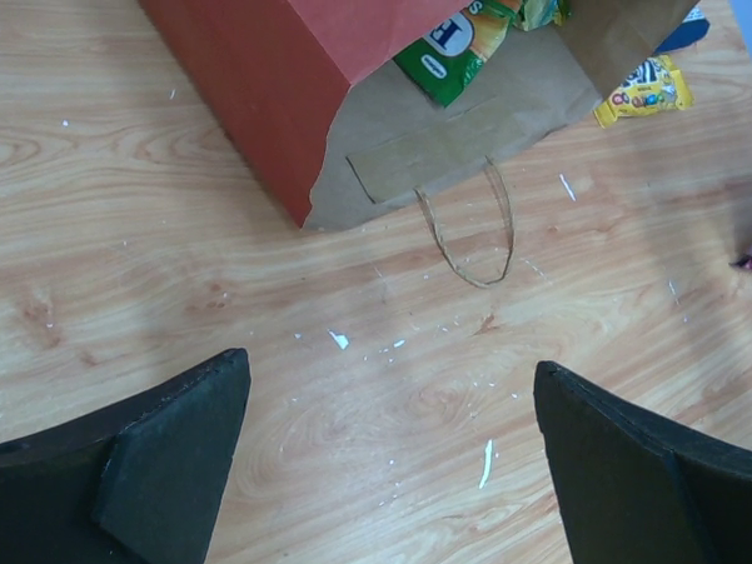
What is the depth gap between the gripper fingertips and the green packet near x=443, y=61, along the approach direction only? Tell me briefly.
Something like 311 millimeters.
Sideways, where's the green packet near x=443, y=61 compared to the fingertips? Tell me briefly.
Probably 34 millimeters to the right.
